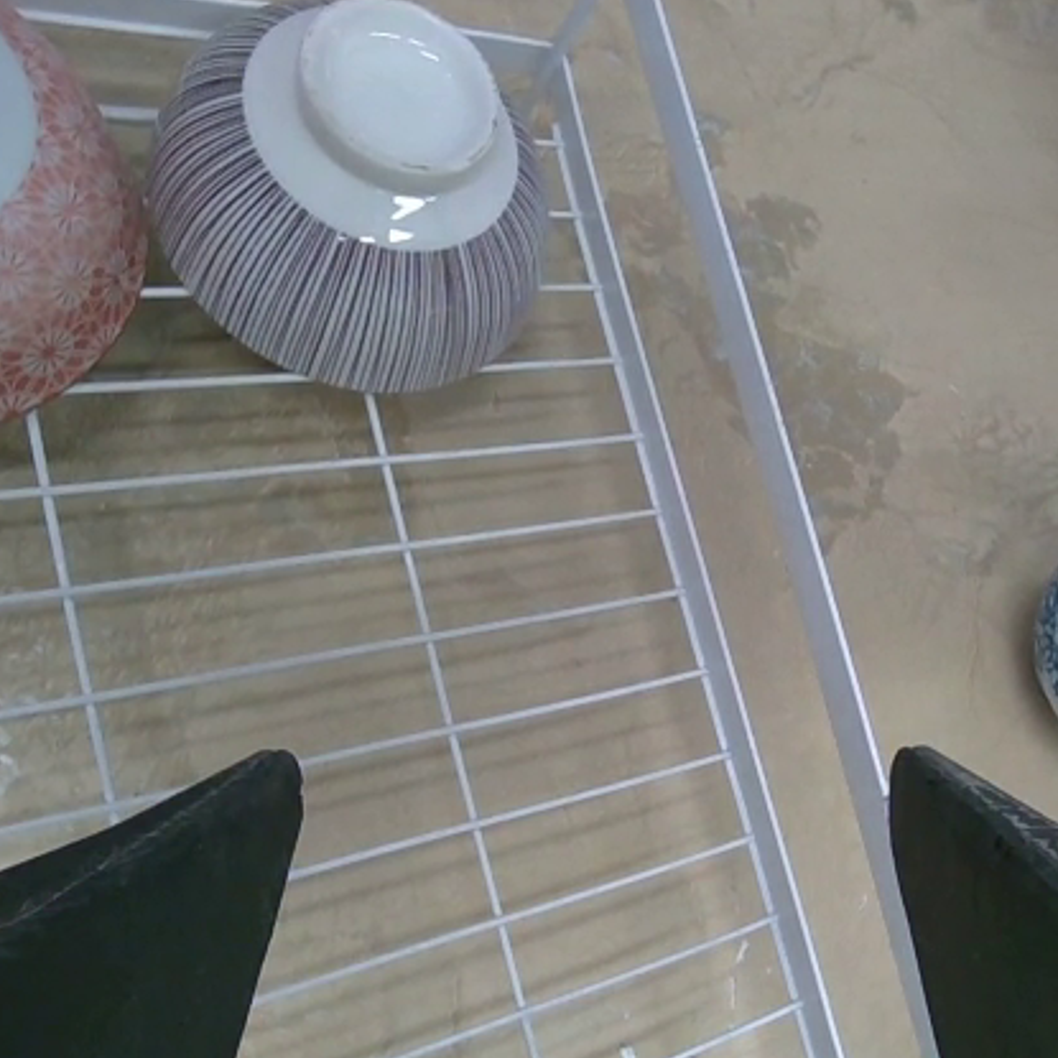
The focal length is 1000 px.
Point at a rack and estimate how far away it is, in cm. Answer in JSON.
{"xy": [14, 564], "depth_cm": 27.1}
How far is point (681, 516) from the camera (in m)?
0.31
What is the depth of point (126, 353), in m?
0.29
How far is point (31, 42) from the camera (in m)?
0.22
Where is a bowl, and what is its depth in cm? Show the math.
Location: (347, 182)
Edges: (149, 195), (544, 195)
Size in the image = 544 - 149 = 395 px
Actual size ≈ 10.2 cm
Distance from the camera = focal length · actual size / size in the image = 1000 · 10.2 / 395 = 25.8 cm
